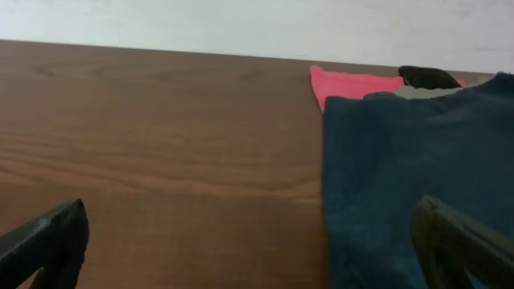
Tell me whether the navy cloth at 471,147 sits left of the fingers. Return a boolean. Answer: False
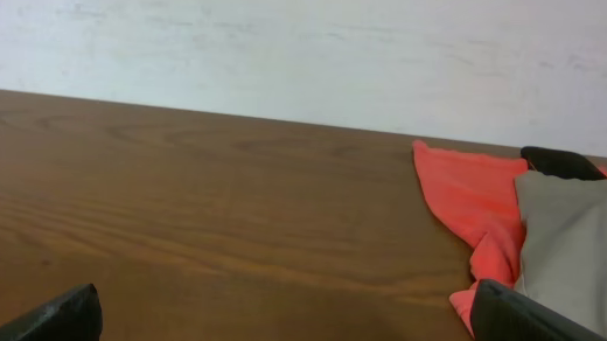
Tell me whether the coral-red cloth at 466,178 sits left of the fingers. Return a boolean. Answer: False
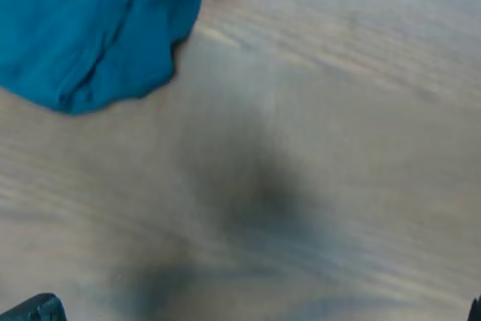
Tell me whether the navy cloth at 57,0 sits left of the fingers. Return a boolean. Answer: True
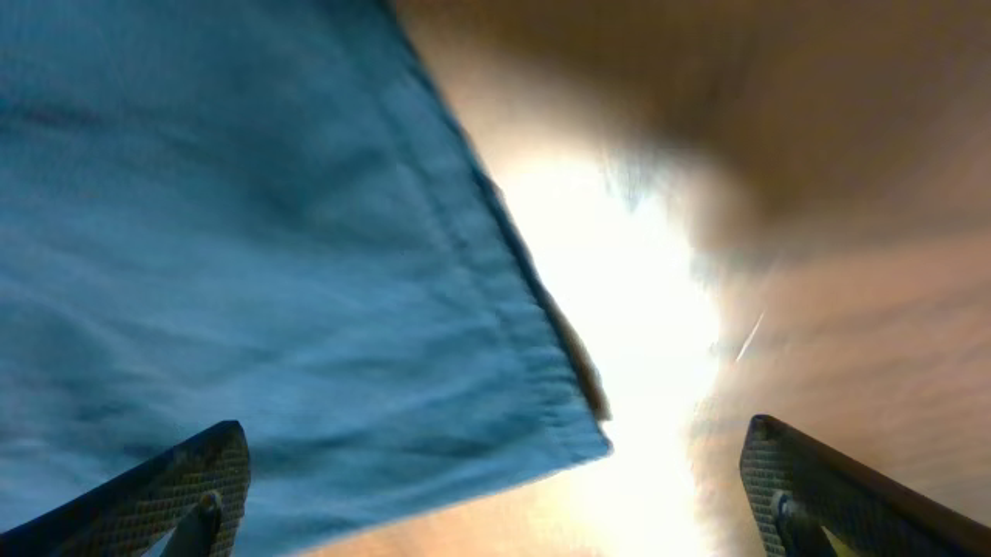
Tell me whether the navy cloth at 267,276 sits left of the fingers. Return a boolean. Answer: True
